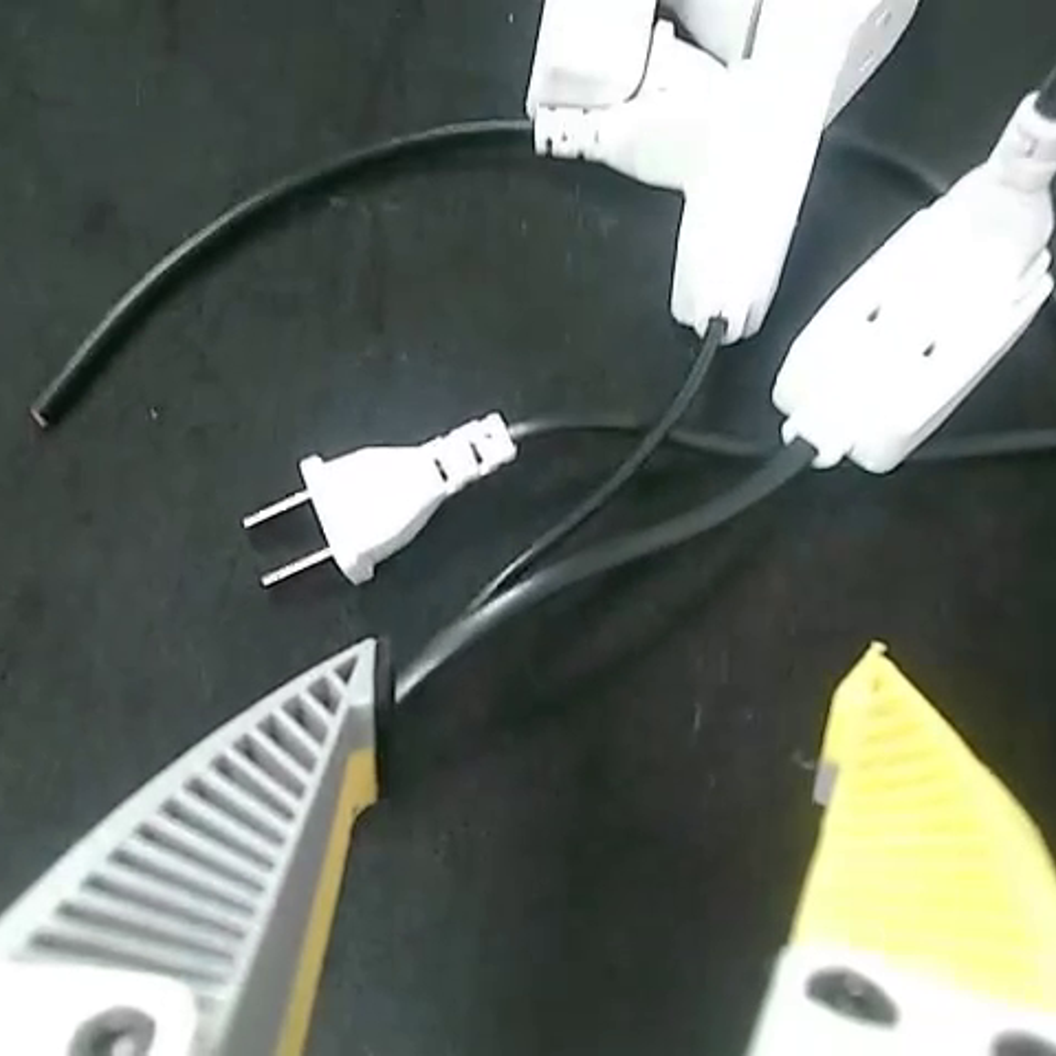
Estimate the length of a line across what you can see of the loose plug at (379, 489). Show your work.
True size ≈ 2.0 cm
Endpoints: (370, 448), (395, 553)
Size in pixels = sqrt((395 - 370)^2 + (553 - 448)^2) = 108 px
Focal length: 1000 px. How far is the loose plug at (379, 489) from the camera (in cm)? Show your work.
Distance = focal length * true size / size in pixels = 1000 * 2.0 / 108 = 18.5 cm
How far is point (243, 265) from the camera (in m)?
0.21
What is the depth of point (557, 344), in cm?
20.7
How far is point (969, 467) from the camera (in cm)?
19.7
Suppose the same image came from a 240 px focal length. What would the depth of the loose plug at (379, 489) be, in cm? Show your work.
Distance = focal length * true size / size in pixels = 240 * 2.0 / 108 = 4.4 cm
